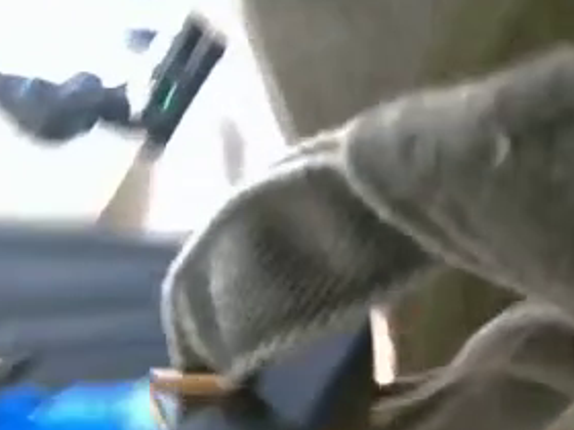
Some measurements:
Can you tell how far the point at (206, 285) is from the camera, in cm?
8cm
Can you tell how far the point at (400, 123) is from the camera, in cm?
7cm
Can you tell how far the point at (300, 33) is from the camera, in cm?
11cm
Can you tell how far the point at (355, 105) is from the camera, in cm?
11cm
Can you tell how far the point at (509, 130) is from the camera, in cm?
6cm
Can you tell how far the point at (95, 99) is from the camera, in cm?
77cm
